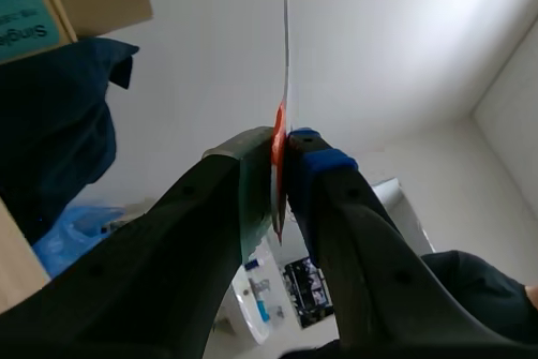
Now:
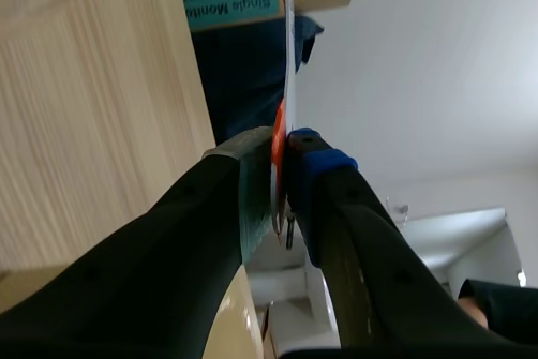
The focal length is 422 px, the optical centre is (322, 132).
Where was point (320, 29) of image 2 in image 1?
[134, 47]
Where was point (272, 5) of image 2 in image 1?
[51, 34]
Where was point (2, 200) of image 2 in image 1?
out of view
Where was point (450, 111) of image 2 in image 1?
[323, 99]
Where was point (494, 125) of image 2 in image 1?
[368, 104]
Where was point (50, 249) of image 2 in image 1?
out of view
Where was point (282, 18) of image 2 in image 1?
[70, 45]
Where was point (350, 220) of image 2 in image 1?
on the gripper
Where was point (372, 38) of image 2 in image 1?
[222, 42]
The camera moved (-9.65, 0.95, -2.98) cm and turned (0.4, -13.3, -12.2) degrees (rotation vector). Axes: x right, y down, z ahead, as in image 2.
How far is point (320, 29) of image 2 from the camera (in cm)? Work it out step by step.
Match in image 1: (134, 47)
Lens distortion: small
With the camera's turn undone = (134, 47) rotated by (-0.4, 13.3, 12.2) degrees = (261, 30)
Parallax in x = 261 - 320 = -59 px
Pixels from centre = 261 - 322 = -61 px
Depth = (focal length × move right - pixels from centre × move ahead) / parallax = (422 × (-9.65) - (-61) × (-2.98)) / (-59) = (-4072.3 - 181.78) / (-59) = -4254.08 / (-59) = 72.1 cm
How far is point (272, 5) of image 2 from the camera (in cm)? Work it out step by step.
Match in image 1: (51, 34)
Lens distortion: too large to triangulate
Estimated depth ≈ 55.5 cm
